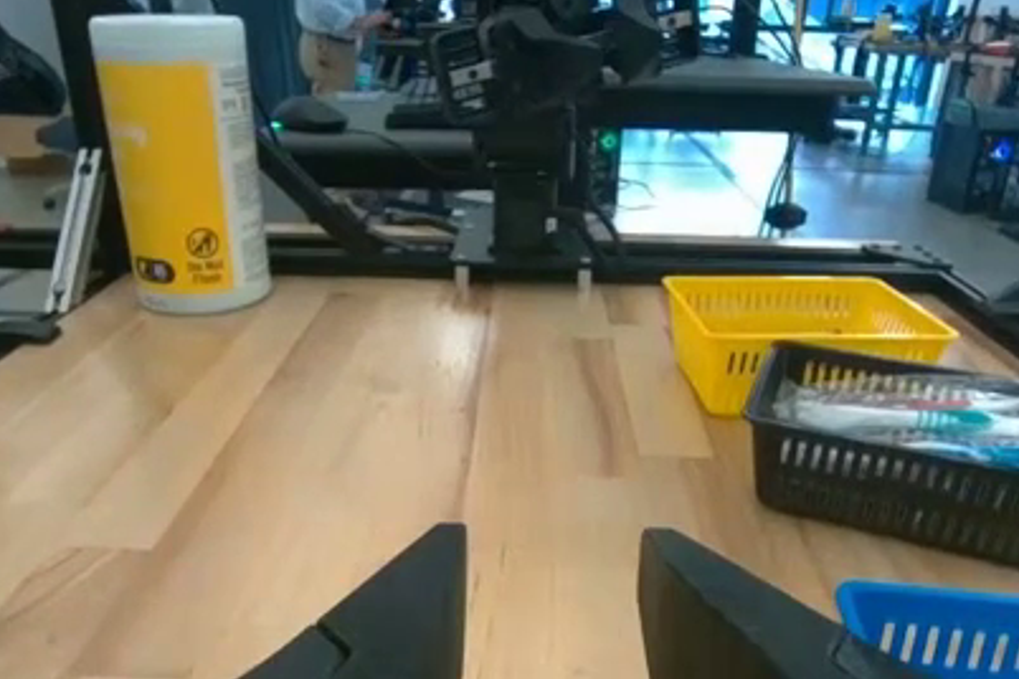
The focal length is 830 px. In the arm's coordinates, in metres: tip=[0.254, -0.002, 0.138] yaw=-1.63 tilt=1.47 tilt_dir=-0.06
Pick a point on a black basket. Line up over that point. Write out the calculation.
Black basket: at (1007, 515)
Spot straight below the gripper: below the picture
Error right in the picture ≈ 0.216 m
Error up in the picture ≈ 0.208 m
Picture right, in the arm's axes = (cos(yaw), sin(yaw)) = (cos(-1.63), sin(-1.63)) = (-0.059, -0.998)
Picture up, in the arm's axes = (-sin(yaw), cos(yaw)) = (0.998, -0.059)
Move = error right * picture right + error up * picture up = 0.216 * (-0.059, -0.998) + 0.208 * (0.998, -0.059) = (0.195, -0.228) m
Goal = tip + move = (0.254, -0.002) + (0.195, -0.228) = (0.449, -0.230) m
Distance to move = sqrt(0.195^2 + (-0.228)^2) = 0.300 m
Lined up before moving (within 0.02 m)? 0.300 >= 0.02, so no
